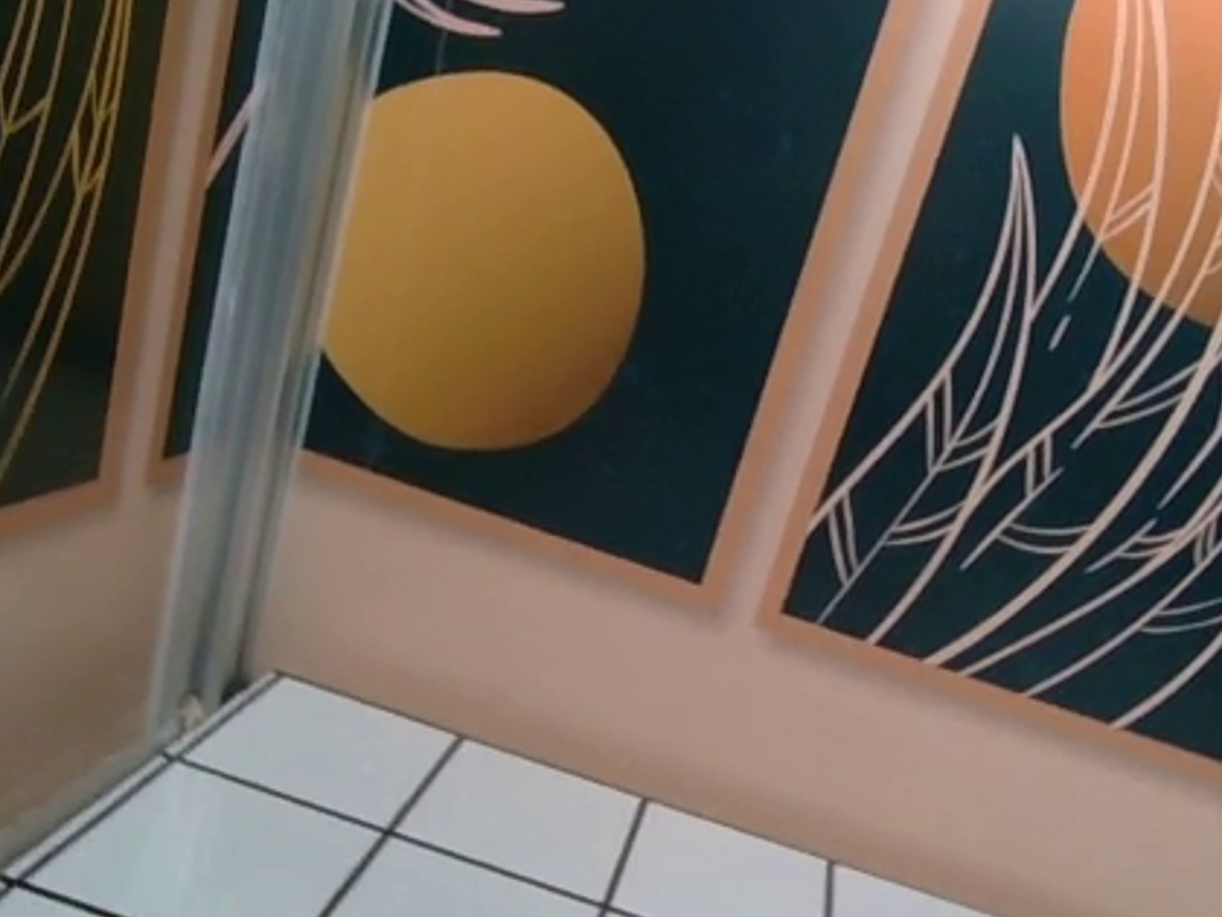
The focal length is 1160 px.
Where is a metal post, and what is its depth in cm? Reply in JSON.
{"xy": [283, 292], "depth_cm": 53.7}
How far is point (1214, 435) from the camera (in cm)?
52.6
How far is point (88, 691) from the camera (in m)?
0.507
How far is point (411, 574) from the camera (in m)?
0.590
